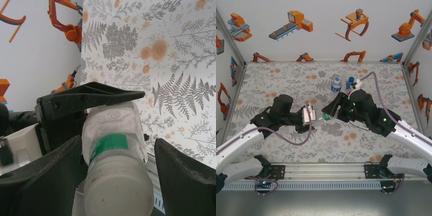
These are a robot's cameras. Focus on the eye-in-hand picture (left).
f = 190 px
1. How far is the white cap seen at x=118, y=195 from my fingertips? No need to be exact. Write numbers in words.
Five centimetres
